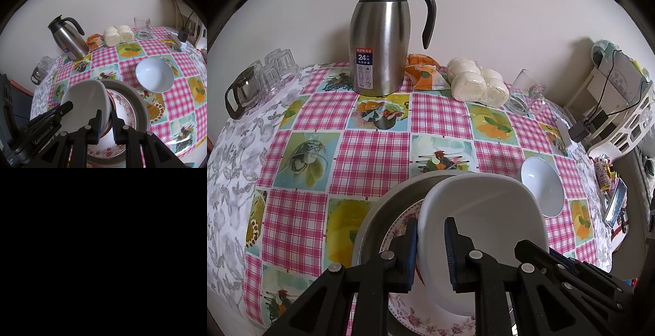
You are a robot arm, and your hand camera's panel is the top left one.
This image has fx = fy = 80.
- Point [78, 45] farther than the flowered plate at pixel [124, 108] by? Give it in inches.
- Approx. 6.0 inches.
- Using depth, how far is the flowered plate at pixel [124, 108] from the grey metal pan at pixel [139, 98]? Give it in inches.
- Approx. 1.8 inches.
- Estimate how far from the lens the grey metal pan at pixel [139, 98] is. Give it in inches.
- Approx. 6.2 inches.
